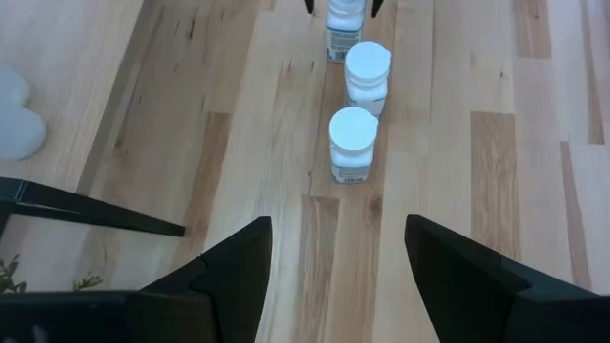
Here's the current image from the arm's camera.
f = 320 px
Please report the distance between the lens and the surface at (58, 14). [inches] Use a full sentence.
The estimated depth of the surface at (58, 14) from the camera is 9.1 in.

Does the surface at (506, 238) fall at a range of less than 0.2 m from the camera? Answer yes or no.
no

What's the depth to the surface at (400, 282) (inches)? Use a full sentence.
The range from the camera to the surface at (400, 282) is 11.6 in.

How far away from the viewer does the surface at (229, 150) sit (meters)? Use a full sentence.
The depth of the surface at (229, 150) is 0.349 m.

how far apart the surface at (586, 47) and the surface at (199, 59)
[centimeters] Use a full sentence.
The surface at (199, 59) lies at a distance from the surface at (586, 47) of about 44.9 cm.

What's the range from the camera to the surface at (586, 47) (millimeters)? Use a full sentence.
The depth of the surface at (586, 47) is 353 mm.

